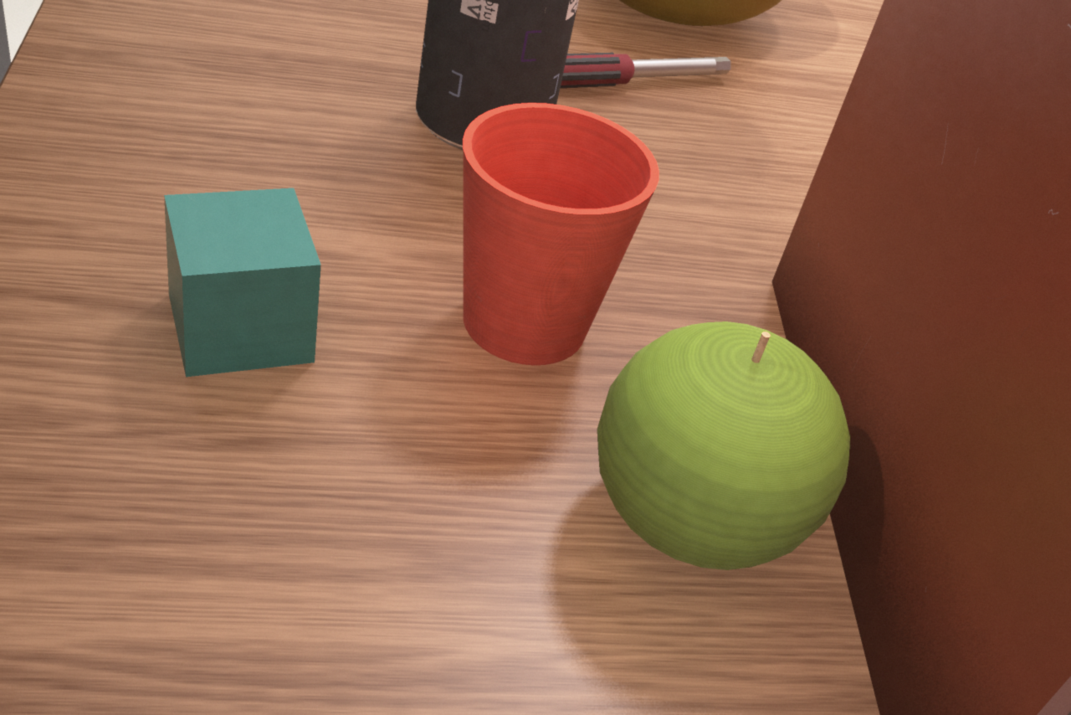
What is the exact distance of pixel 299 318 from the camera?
39.4 centimetres

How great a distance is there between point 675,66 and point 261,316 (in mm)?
312

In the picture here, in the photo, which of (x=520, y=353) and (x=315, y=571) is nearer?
(x=315, y=571)

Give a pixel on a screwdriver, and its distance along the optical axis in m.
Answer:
(627, 69), 0.595 m

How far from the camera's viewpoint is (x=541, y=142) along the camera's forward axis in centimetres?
42.7

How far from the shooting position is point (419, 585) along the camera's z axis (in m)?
0.35

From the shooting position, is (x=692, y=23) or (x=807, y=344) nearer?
(x=807, y=344)

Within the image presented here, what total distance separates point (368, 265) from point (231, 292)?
0.291ft

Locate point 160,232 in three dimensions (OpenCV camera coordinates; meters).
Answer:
(-0.147, -0.049, 0.449)

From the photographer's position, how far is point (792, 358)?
34.6 cm

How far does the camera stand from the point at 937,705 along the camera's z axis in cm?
30.9

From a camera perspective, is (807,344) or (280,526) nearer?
(280,526)

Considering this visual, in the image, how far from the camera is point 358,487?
371 mm

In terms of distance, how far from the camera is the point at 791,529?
335 mm

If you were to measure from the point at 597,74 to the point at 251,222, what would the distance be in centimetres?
25.6

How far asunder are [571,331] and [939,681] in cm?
17.7

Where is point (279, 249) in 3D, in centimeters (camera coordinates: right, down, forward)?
(-8.6, -3.6, 38.3)

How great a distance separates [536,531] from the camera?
1.217 feet
